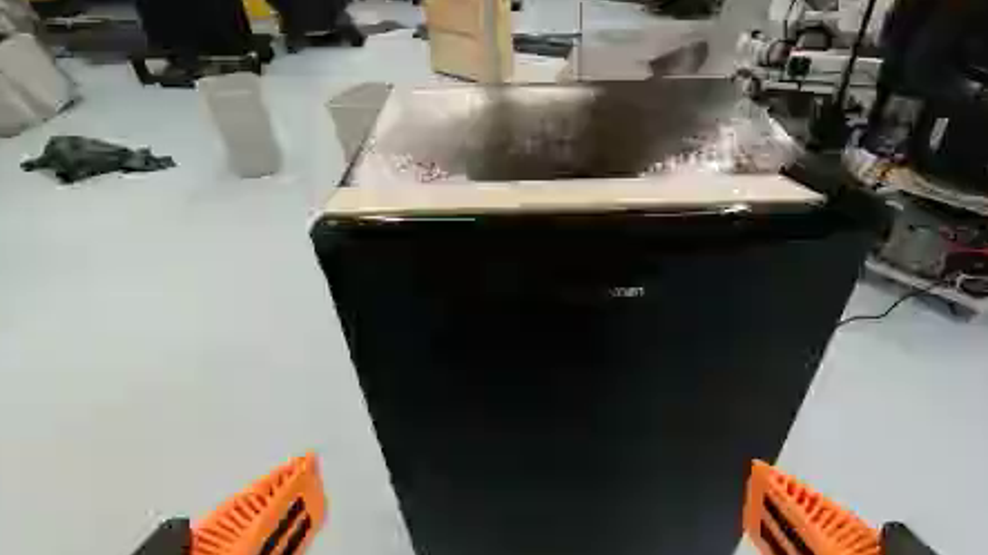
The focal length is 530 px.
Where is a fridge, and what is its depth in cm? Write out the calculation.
Position in the image: (574, 420)
Opposite edges: (352, 367), (825, 354)
Size in the image = sqrt((825 - 352)^2 + (367 - 354)^2) = 473 px
True size ≈ 46.7 cm
Depth = focal length * true size / size in the image = 530 * 46.7 / 473 = 52.3 cm
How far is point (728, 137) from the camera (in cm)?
57.6
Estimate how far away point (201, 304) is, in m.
1.747
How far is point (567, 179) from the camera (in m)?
0.496
